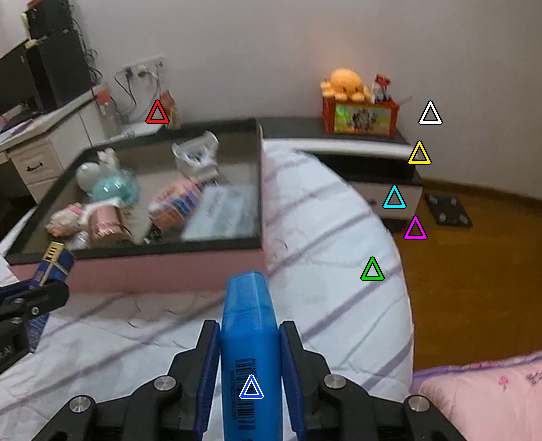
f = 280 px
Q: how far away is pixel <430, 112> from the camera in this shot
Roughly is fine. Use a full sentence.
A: The camera sees pixel <430, 112> at a depth of 1.3 meters.
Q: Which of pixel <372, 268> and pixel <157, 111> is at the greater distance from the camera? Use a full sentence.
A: Of pixel <372, 268> and pixel <157, 111>, the one sitting further away is pixel <157, 111>.
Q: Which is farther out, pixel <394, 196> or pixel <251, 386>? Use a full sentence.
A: Ranking pixel <394, 196> and pixel <251, 386> by depth, the farther comes out as pixel <394, 196>.
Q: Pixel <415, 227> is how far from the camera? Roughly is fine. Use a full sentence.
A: Judging by eye, pixel <415, 227> is 1.3 meters from the camera.
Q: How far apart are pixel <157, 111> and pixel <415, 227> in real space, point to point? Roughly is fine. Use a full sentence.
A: The segment joining pixel <157, 111> and pixel <415, 227> has a length of 1.5 meters.
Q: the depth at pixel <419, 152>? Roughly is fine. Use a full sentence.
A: In camera coordinates, pixel <419, 152> has a depth of 1.4 meters.
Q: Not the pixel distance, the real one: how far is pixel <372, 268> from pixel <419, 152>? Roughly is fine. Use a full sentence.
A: The segment joining pixel <372, 268> and pixel <419, 152> has a length of 1.5 meters.
